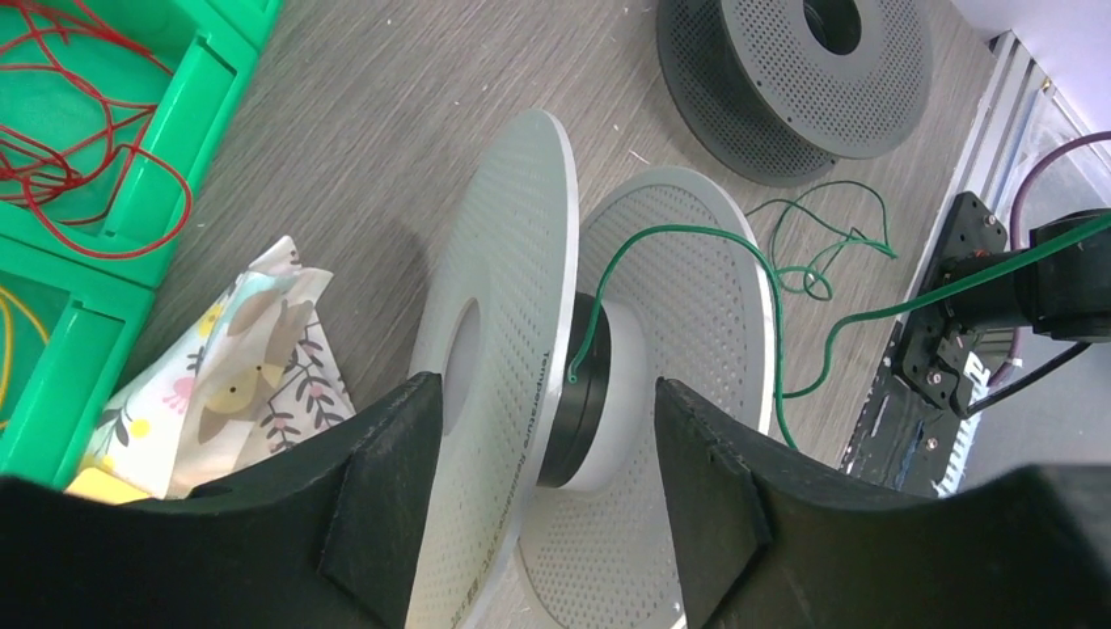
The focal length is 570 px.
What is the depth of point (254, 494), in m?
0.07
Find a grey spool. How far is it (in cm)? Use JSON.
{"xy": [797, 75], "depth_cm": 35.8}
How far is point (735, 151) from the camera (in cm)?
41.6
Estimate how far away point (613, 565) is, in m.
0.20
